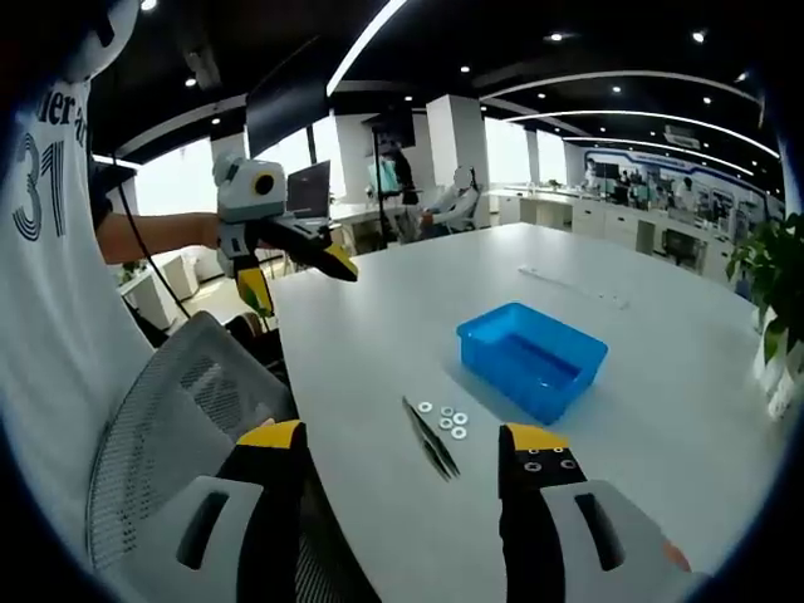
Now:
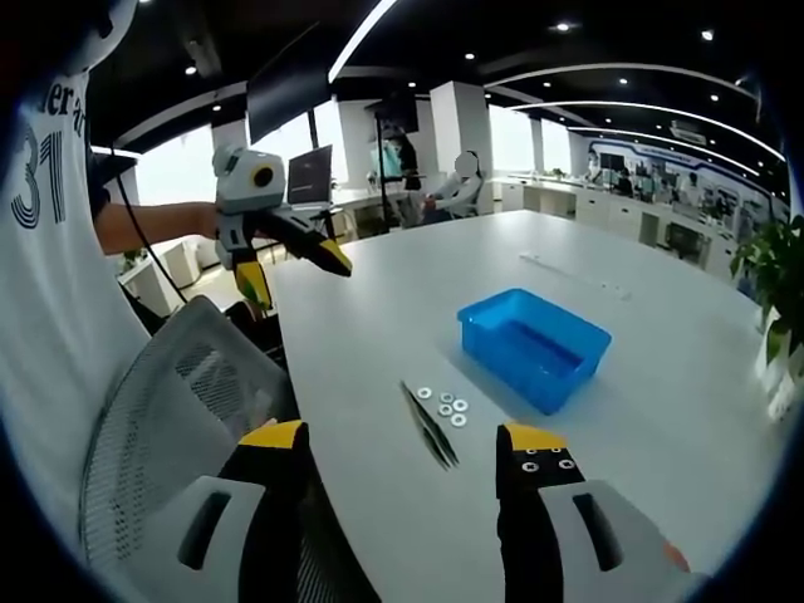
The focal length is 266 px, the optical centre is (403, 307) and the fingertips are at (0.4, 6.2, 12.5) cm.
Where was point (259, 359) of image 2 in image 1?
[260, 373]
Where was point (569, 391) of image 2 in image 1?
[568, 401]
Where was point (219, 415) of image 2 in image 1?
[221, 426]
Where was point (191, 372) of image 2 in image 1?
[194, 383]
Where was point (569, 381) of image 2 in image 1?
[568, 391]
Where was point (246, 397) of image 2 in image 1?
[247, 410]
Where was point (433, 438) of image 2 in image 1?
[434, 450]
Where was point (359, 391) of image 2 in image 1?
[361, 405]
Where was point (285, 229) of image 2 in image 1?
[288, 236]
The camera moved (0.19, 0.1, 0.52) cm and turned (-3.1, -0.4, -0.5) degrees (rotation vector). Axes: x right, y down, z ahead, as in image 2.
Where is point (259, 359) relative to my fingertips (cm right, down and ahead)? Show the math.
In image 1: (260, 373)
Lens distortion: too large to triangulate
Estimated depth: about 30.2 cm
Right of the camera: about -18.6 cm
Down from the camera: about 6.8 cm
Offset = (right, down, depth) - fingertips = (-18.6, 6.8, 30.2) - (0.4, 6.2, 12.5) = (-19.0, 0.6, 17.7) cm
Between the fingers? no
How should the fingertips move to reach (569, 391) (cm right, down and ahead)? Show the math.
In image 1: (568, 401)
Lens distortion: too large to triangulate
Estimated depth: about 21.3 cm
Right of the camera: about 16.1 cm
Down from the camera: about 8.2 cm
Offset = (right, down, depth) - fingertips = (16.1, 8.2, 21.3) - (0.4, 6.2, 12.5) = (15.7, 2.0, 8.8) cm
Between the fingers? no
